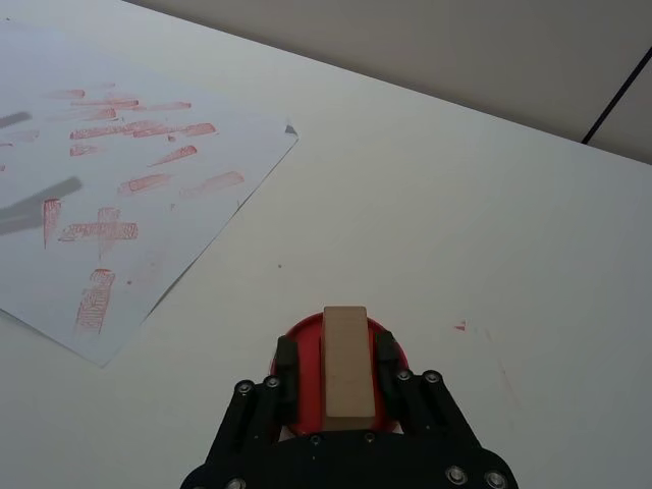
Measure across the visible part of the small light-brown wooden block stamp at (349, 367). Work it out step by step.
Actual size ≈ 1.8 cm
Opposite edges: (324, 367), (371, 367)
Size in pixels = 371 - 324 = 47 px
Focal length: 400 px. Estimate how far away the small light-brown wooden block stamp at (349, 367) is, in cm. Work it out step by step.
Depth = focal length · actual size / size in pixels = 400 · 1.8 / 47 = 15.3 cm
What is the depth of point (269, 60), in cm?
35.5
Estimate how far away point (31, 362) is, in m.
0.184
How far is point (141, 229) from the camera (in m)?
0.235
